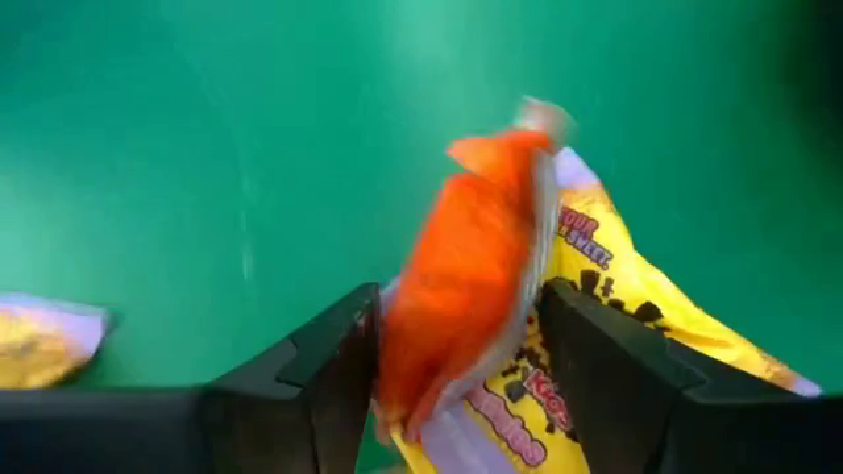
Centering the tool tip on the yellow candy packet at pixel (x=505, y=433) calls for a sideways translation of 1 cm right.
